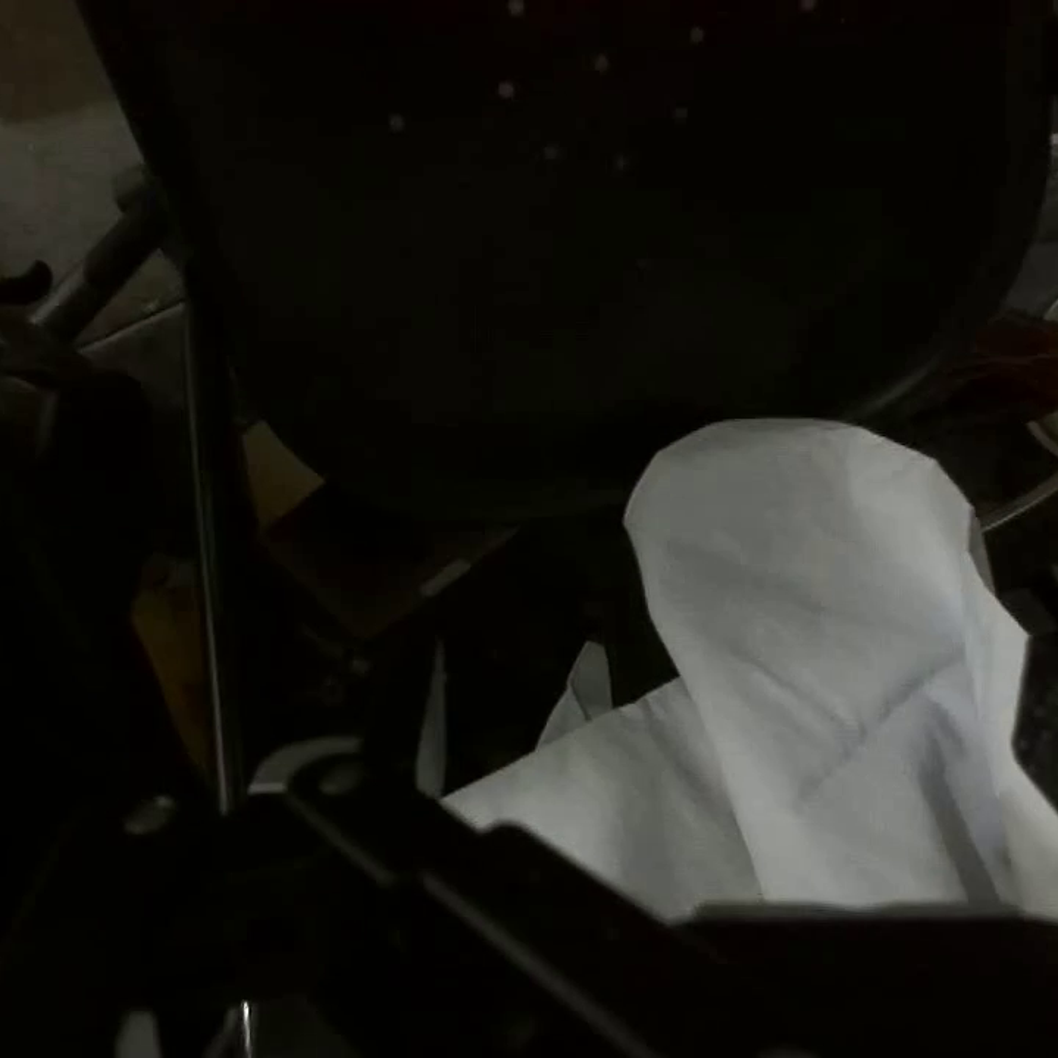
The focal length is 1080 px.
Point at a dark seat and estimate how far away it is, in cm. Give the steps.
Location: (584, 225)
Edges: (193, 259), (1017, 259)
Size in the image = 1017 − 193 = 824 px
Physical size ≈ 39.5 cm
Depth = focal length × physical size / size in the image = 1080 × 39.5 / 824 = 51.8 cm
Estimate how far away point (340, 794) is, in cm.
11.2
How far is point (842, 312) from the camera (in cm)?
54.2
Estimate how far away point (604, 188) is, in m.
0.488
